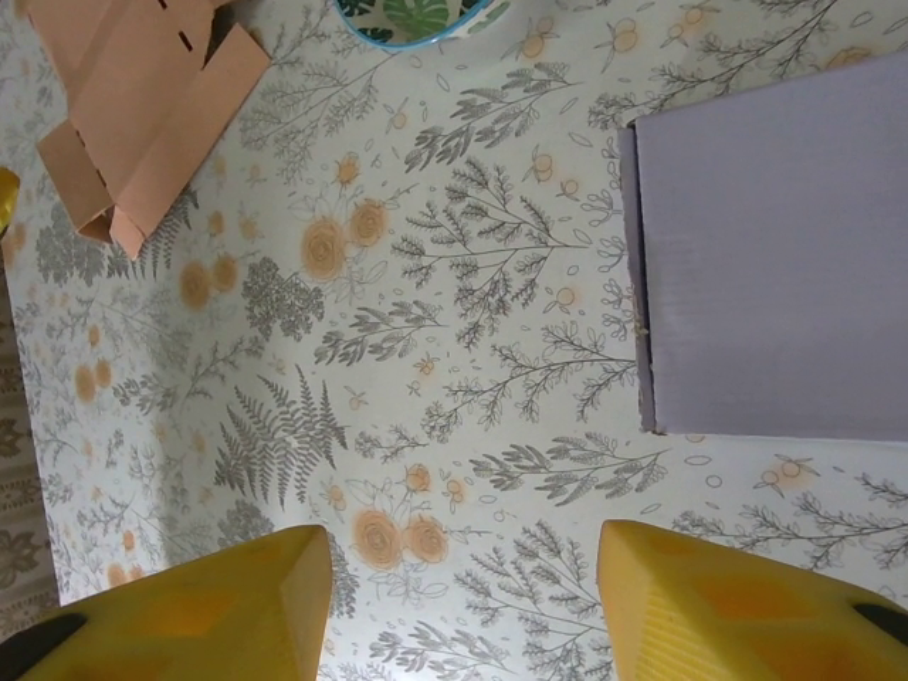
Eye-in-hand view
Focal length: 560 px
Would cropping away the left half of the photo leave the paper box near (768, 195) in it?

yes

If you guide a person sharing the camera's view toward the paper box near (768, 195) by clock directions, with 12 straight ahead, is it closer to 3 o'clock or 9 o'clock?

3 o'clock

